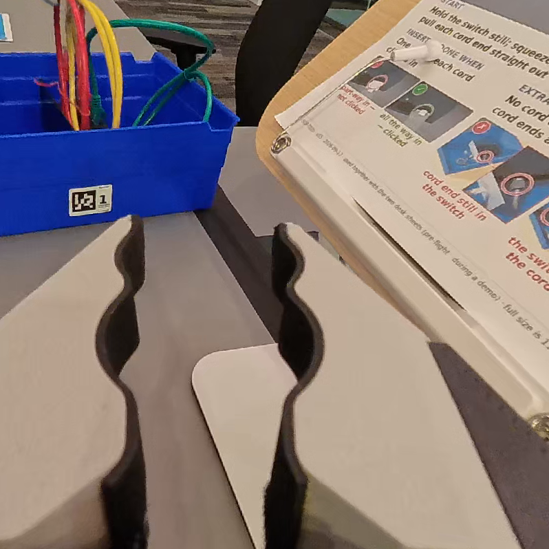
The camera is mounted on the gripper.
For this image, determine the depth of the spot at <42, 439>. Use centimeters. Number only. 7.1
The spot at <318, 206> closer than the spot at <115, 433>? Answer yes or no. no
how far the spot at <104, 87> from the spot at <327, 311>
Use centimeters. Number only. 60.7
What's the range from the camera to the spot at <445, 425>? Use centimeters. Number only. 8.2
